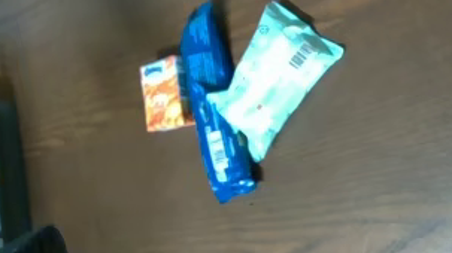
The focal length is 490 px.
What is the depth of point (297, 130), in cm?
44.6
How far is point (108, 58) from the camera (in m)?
0.607
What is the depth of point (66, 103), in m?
0.655
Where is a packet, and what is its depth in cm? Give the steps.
Pixel: (291, 55)
Edge pixels: (231, 125), (308, 25)
Apparent span = √((308 − 231)² + (125 − 25)²) = 126 px
True span ≈ 11.5 cm
Depth = focal length × true span ÷ apparent span = 490 × 11.5 ÷ 126 = 44.7 cm
